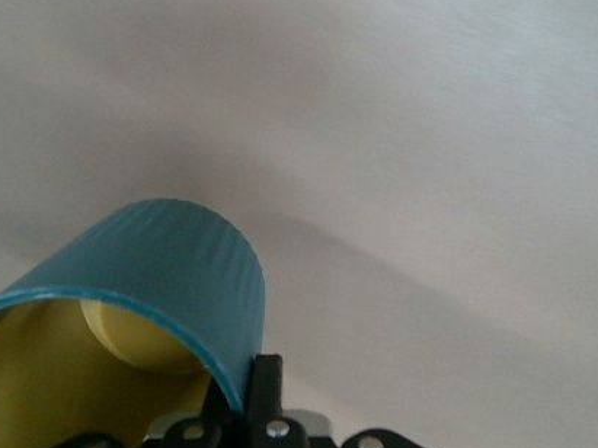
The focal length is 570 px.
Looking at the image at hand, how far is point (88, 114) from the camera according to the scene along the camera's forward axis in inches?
10.15

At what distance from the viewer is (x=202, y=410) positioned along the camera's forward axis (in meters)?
0.134

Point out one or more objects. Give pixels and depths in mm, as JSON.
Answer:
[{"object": "cup", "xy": [152, 307], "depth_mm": 129}]

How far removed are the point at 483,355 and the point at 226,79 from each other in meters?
0.184

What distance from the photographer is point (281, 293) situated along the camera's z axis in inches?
11.16

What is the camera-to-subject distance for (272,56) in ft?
0.792

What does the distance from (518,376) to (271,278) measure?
0.133 meters

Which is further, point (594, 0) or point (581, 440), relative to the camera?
point (581, 440)

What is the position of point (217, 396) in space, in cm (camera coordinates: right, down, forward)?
(-2.0, 4.1, 13.9)

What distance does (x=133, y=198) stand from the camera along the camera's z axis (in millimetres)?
272

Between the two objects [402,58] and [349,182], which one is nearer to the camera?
[402,58]

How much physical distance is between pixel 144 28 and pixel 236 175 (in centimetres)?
7.8

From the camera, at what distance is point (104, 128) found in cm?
26.0

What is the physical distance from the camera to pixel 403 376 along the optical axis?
0.295 metres

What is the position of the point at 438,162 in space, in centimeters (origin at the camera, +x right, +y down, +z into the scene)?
(6.3, -2.8, 25.3)

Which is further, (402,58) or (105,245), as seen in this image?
(402,58)

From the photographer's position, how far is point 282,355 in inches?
11.67

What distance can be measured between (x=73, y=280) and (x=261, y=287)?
8.9 centimetres
